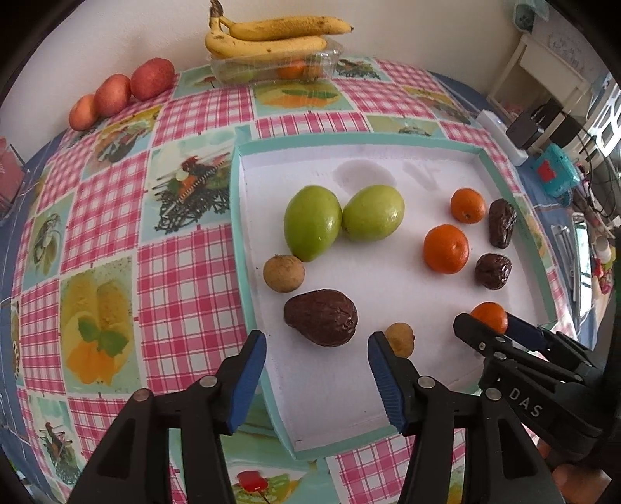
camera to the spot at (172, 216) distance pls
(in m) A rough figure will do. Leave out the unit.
0.18
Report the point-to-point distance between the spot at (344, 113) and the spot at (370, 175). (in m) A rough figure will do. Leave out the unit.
0.10
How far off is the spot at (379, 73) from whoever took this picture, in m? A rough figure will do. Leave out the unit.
0.30
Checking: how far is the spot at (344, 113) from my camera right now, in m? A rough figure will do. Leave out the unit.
0.23
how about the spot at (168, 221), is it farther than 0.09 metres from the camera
yes
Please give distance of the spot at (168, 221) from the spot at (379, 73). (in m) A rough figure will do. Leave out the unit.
0.41
